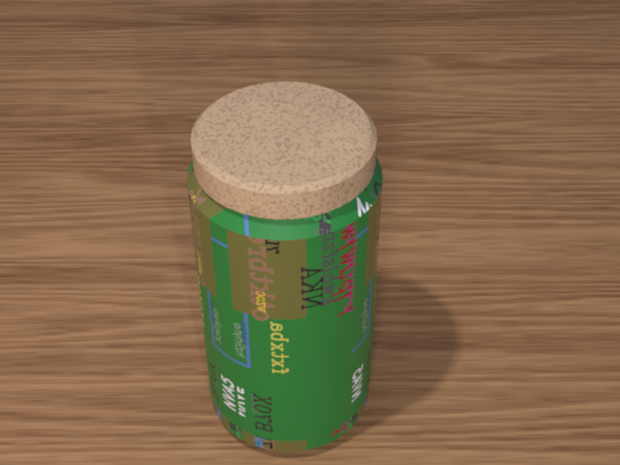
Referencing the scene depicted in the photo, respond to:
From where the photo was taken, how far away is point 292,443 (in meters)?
0.402

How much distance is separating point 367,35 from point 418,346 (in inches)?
11.38

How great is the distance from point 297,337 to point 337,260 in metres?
0.038

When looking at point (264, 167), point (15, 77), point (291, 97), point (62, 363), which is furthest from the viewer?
point (15, 77)

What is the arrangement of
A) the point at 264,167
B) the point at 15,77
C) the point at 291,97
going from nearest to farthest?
the point at 264,167 < the point at 291,97 < the point at 15,77

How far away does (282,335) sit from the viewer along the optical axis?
35.6 centimetres

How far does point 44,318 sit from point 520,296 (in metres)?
0.238

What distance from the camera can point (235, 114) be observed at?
344mm

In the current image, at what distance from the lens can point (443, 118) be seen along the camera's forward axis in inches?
23.46

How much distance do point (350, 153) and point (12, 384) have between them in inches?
8.37

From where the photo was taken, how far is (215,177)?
32.0cm

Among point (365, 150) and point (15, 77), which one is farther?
point (15, 77)

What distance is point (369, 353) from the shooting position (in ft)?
1.315

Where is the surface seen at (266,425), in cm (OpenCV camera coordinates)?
(-1.8, 8.0, 39.5)

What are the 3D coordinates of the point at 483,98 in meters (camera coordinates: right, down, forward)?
(0.112, -0.086, 0.613)

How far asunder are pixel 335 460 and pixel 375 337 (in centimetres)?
7.3

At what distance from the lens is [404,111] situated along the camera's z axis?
1.974ft

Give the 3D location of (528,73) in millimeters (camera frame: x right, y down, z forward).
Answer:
(146, -106, 635)

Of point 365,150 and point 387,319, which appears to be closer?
point 365,150

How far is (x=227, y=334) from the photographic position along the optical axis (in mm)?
368

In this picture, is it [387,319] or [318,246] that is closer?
[318,246]

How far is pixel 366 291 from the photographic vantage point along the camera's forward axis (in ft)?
1.200

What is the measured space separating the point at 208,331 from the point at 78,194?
0.630 feet
